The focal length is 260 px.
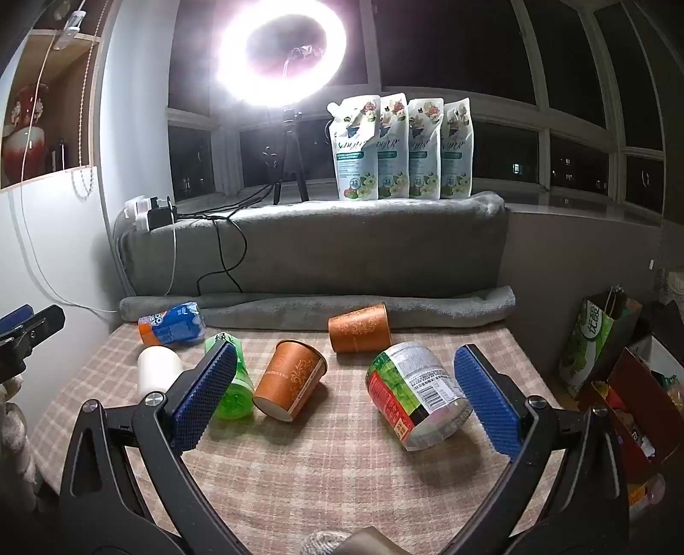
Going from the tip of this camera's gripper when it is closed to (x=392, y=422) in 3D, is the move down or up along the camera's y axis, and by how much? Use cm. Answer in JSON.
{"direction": "down", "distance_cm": 10.5}

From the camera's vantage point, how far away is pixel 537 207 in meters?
0.432

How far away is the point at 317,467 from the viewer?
0.204m

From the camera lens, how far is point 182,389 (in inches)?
2.79

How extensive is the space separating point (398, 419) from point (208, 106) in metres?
1.306

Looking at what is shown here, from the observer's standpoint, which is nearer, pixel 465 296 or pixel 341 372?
pixel 341 372

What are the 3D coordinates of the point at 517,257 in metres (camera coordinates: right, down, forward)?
(0.318, -0.023, 0.409)

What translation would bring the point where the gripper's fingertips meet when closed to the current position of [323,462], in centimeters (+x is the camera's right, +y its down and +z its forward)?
(-2.2, 15.5, 8.0)

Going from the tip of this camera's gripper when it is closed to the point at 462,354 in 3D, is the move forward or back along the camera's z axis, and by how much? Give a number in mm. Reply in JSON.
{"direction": "back", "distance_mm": 28}

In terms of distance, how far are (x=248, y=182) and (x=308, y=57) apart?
33.56 inches

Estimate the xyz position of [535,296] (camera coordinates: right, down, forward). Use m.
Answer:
(0.392, 0.056, 0.435)

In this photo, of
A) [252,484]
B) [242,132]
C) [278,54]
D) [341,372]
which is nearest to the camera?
[252,484]

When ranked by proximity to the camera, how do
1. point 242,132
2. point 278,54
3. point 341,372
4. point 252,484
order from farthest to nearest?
point 242,132 > point 278,54 > point 341,372 > point 252,484

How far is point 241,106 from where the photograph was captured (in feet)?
3.176

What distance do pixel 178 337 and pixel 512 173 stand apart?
1415 millimetres

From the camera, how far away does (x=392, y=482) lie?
0.593 feet

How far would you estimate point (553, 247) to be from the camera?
1.295 feet

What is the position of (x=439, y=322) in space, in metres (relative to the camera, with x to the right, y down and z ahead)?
(0.149, 0.083, 0.392)

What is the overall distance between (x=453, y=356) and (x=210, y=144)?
1.229 metres

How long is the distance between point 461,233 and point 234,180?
105.8 centimetres

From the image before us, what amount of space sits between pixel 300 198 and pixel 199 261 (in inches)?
9.10

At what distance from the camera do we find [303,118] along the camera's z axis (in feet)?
3.277

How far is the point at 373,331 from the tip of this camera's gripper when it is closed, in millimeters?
221

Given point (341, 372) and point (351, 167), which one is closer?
point (341, 372)

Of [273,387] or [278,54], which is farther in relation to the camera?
[278,54]

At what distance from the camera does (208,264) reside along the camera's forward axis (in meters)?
0.453

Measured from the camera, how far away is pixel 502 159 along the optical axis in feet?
3.341
